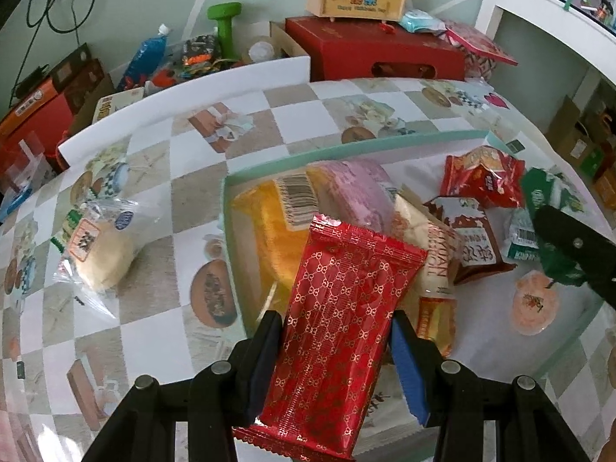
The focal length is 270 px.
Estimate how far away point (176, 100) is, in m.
0.267
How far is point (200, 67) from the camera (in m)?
0.373
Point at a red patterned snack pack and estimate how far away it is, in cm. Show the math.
Pixel: (354, 274)
Edges: (284, 328), (381, 361)
Size in the image = sqrt((381 - 284)**2 + (361 - 328)**2) = 102 px
True size ~ 4.4 cm
Distance from the camera = focal length * true size / size in the image = 270 * 4.4 / 102 = 11.6 cm
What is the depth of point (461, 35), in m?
0.405
